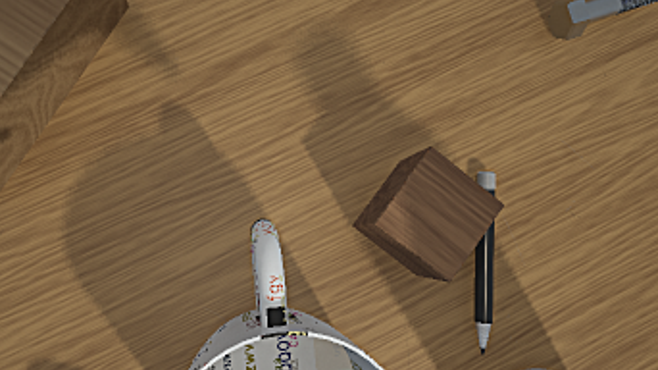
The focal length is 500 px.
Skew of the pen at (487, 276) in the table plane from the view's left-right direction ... 89°
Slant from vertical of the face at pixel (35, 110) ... 0°
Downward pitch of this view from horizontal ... 78°
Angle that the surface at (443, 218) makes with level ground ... 0°
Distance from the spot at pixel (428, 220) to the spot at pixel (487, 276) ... 6 cm
